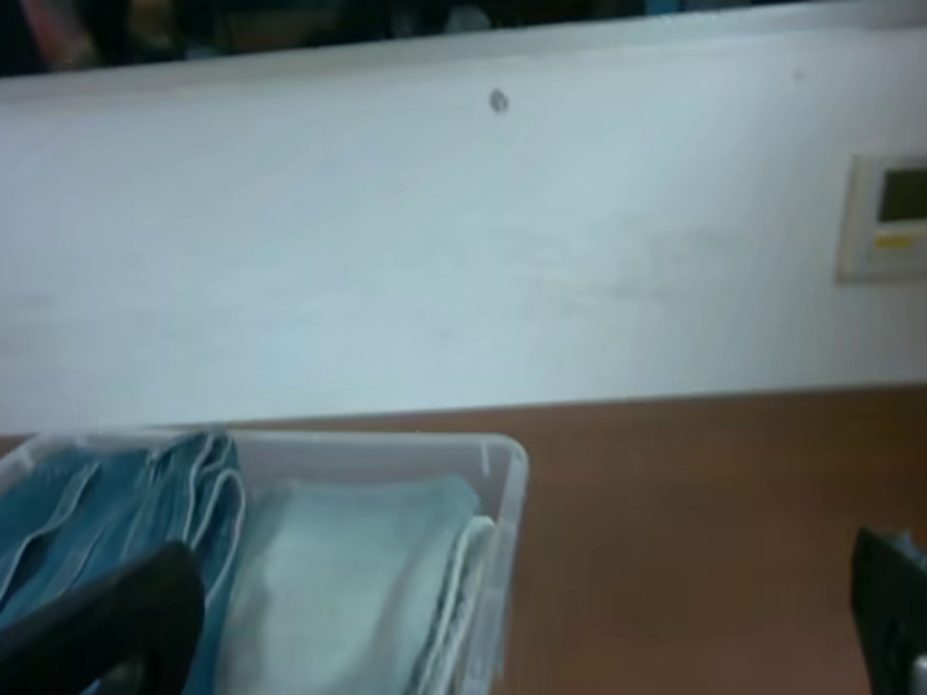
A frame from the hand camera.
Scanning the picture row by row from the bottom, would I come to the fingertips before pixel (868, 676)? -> No.
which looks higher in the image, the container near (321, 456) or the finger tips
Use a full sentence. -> The container near (321, 456) is higher in the image.
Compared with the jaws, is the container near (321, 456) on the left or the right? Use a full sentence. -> To reach the container near (321, 456), the hand has to go left.
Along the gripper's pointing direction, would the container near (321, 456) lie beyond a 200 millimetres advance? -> yes
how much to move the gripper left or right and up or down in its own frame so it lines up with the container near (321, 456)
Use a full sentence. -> Aligning the claw with the container near (321, 456) in the tool frame takes 129 millimetres left and 189 millimetres down.
